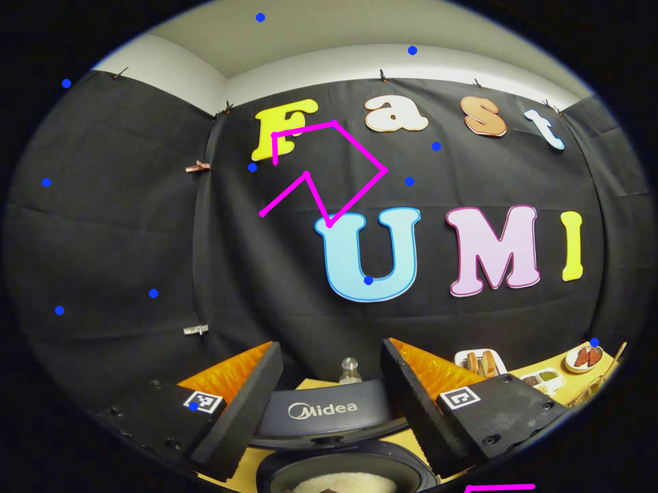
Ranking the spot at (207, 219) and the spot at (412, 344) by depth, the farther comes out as the spot at (207, 219).
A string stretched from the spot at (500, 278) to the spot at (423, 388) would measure 65.2 cm.
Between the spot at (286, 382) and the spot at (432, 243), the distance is 72.4 cm.
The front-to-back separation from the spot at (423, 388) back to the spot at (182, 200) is 62.0 cm.
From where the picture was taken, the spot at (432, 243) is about 58.6 cm away.
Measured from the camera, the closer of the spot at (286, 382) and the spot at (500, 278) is the spot at (500, 278).
